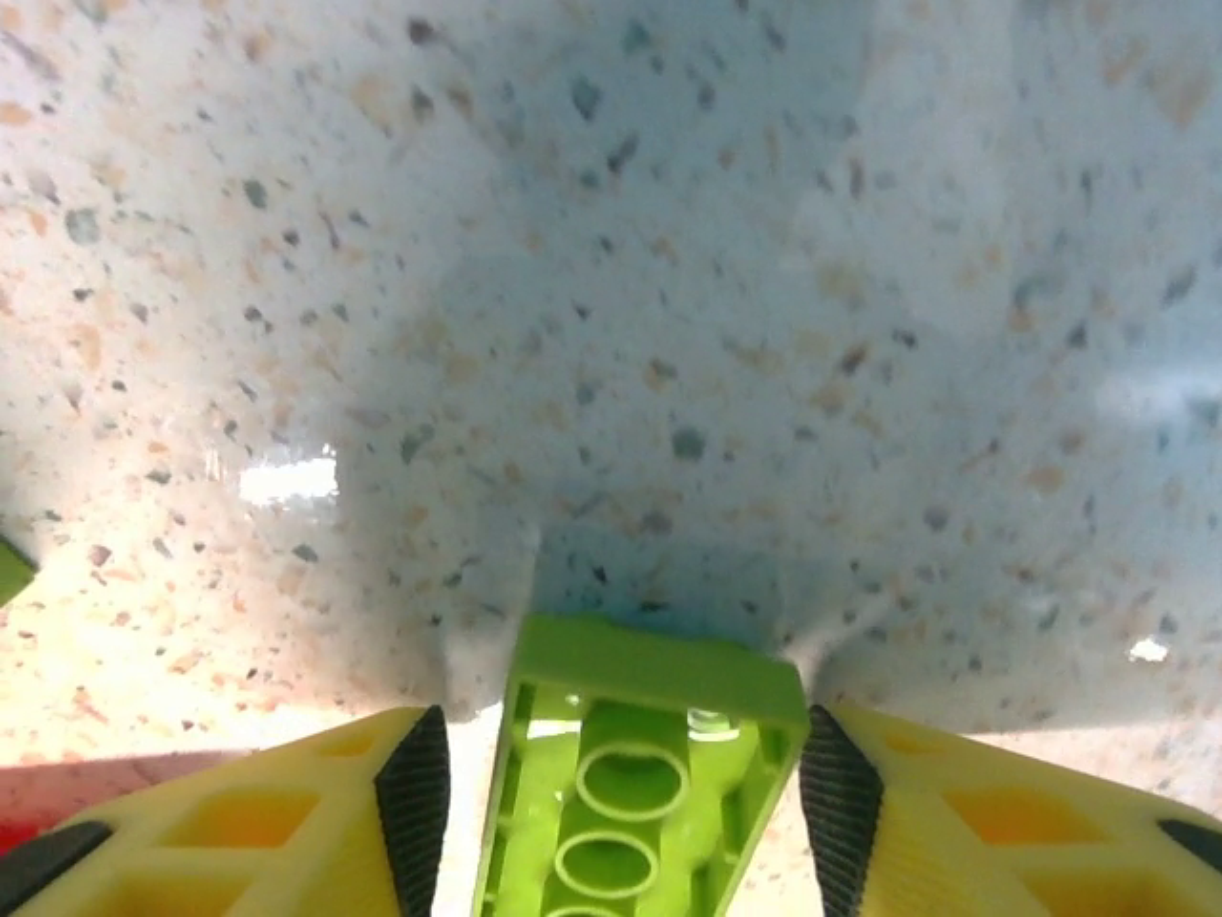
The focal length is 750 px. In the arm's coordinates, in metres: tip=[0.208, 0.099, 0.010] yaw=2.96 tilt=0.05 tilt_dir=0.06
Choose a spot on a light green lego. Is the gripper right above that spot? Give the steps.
Light green lego: at (640, 784)
Where the gripper would land: (624, 743)
Error right in the picture ≈ 0.002 m
Error up in the picture ≈ 0.001 m
Picture right, in the arm's axes = (cos(yaw), sin(yaw)) = (cos(2.96), sin(2.96)) = (-0.984, 0.181)
Picture up, in the arm's axes = (-sin(yaw), cos(yaw)) = (-0.181, -0.984)
Move = error right × picture right + error up × picture up = 0.002 × (-0.984, 0.181) + 0.001 × (-0.181, -0.984) = (-0.002, -0.001) m
Target = tip + move = (0.208, 0.099) + (-0.002, -0.001) = (0.206, 0.098) m
Length of the move = √((-0.002)² + (-0.001)²) = 0.002 m
Lined up (within 0.02 m)? 0.002 < 0.02, so yes
